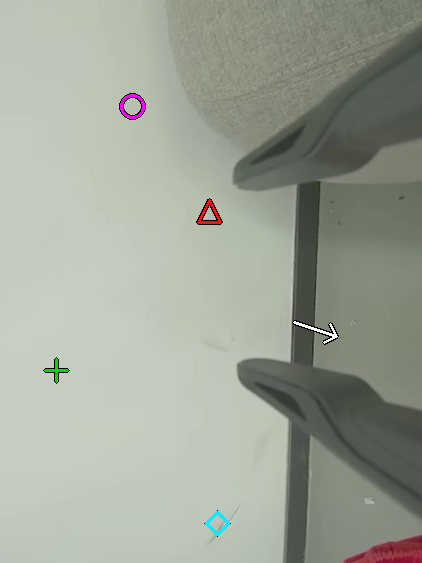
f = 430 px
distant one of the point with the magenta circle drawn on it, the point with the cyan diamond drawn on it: The point with the cyan diamond drawn on it.
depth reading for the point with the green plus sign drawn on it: 40.0 cm.
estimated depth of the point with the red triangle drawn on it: 48.7 cm.
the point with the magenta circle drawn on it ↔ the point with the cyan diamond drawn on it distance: 50.9 cm.
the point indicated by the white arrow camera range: 59.2 cm.
